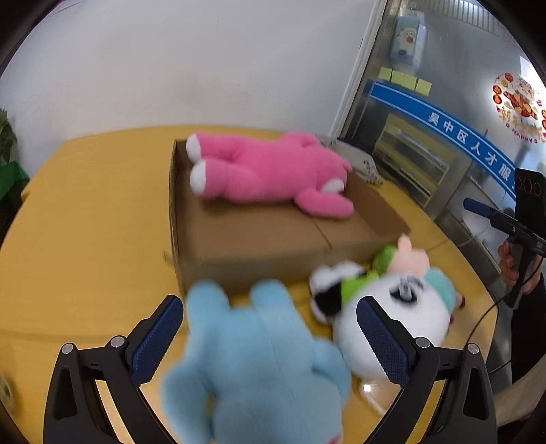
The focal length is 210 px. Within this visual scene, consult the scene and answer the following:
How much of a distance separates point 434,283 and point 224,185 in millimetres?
376

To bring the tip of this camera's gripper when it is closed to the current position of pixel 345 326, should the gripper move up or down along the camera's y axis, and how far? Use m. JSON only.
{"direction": "down", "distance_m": 0.063}

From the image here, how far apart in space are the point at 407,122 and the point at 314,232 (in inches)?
33.26

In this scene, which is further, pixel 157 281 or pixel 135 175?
pixel 135 175

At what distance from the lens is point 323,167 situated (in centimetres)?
41.5

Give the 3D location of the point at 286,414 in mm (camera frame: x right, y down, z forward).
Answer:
(13, 131, 111)

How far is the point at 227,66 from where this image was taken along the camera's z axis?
620 millimetres

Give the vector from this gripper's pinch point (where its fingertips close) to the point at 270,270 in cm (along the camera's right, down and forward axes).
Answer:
(0.2, 0.8, 11.4)

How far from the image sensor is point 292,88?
787mm

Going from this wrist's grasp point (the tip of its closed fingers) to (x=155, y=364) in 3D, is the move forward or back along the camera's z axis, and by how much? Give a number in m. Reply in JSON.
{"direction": "back", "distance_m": 0.064}

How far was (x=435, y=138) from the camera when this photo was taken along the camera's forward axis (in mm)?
619

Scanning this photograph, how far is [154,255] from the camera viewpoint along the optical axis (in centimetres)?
28.4

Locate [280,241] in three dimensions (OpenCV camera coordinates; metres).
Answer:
(0.018, 0.013, 0.351)

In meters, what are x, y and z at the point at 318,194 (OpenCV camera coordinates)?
(0.100, -0.081, 0.413)

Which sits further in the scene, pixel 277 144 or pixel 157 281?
pixel 277 144

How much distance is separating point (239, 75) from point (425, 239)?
93.0 cm

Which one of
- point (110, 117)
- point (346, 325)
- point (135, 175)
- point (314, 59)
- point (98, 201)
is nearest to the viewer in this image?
point (346, 325)

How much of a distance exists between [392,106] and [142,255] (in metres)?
1.165

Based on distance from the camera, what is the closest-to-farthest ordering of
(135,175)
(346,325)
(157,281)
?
(346,325) → (157,281) → (135,175)

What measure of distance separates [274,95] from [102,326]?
98.2 cm

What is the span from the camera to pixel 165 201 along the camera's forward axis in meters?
0.373

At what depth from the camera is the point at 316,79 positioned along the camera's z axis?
779 millimetres

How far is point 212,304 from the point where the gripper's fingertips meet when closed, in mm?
92

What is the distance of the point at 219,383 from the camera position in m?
0.140

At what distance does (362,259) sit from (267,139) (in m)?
0.649

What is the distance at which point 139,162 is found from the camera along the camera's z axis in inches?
17.97

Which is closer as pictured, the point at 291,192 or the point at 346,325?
the point at 346,325
